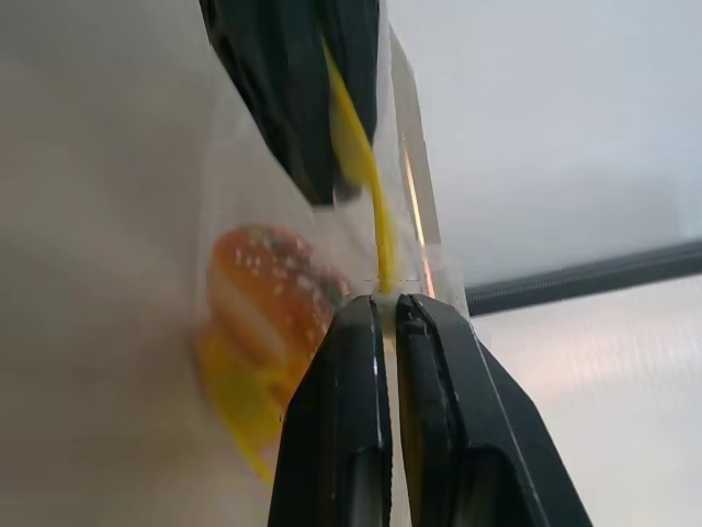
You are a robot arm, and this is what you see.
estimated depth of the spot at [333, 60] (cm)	8.5
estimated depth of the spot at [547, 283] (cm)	77.5
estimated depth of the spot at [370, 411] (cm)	6.1
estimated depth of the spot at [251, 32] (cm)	8.4
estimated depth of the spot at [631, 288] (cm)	71.8
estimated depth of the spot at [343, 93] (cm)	8.7
